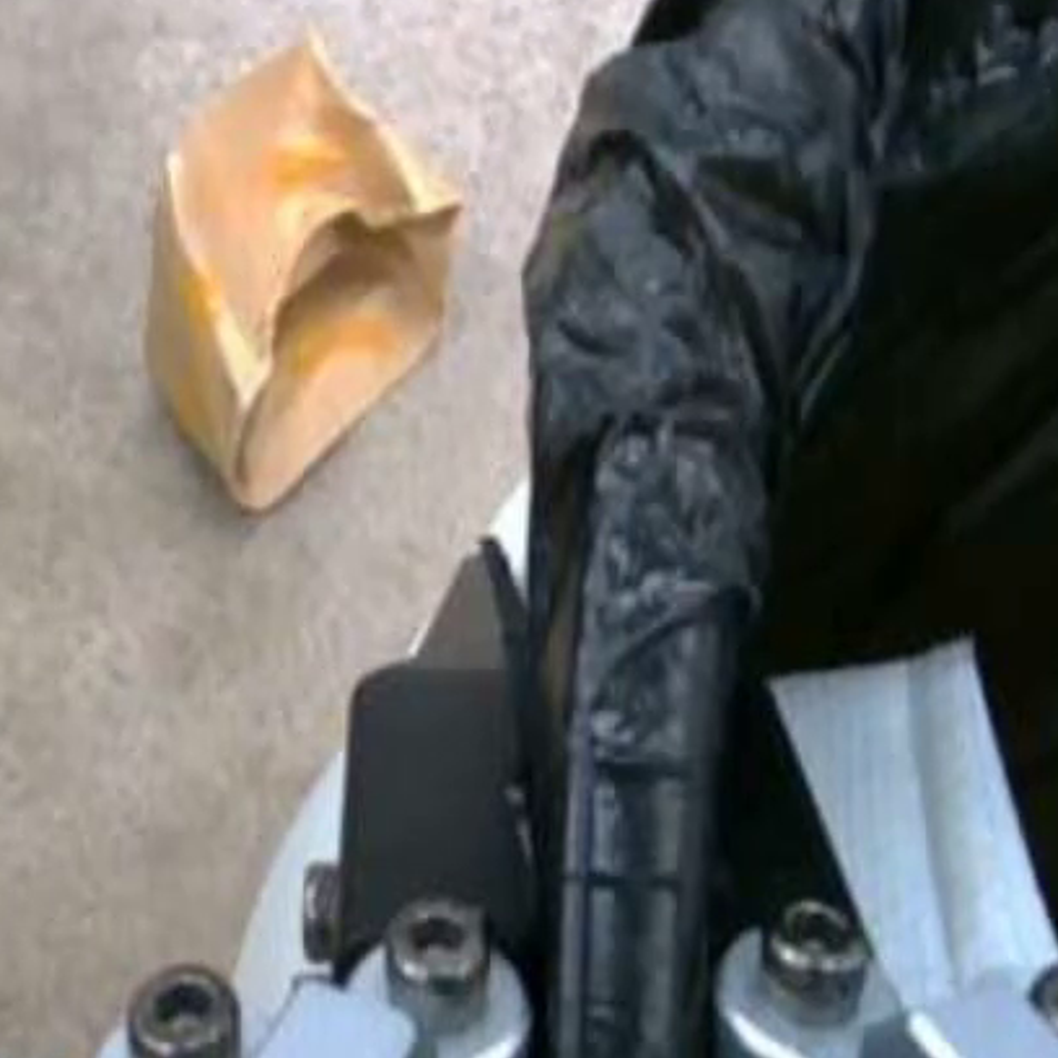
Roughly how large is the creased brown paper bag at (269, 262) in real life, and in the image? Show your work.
Physical size ≈ 13.9 cm
Edge pixels: (170, 154), (385, 389)
Apparent size = sqrt((385 - 170)^2 + (389 - 154)^2) = 319 px
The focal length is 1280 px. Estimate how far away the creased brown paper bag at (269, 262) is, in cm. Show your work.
Depth = focal length * physical size / apparent size = 1280 * 13.9 / 319 = 55.8 cm
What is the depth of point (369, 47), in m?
0.73
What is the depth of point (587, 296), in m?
0.12
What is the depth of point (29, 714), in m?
0.50
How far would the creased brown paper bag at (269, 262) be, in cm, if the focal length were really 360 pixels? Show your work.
Depth = focal length * physical size / apparent size = 360 * 13.9 / 319 = 15.7 cm
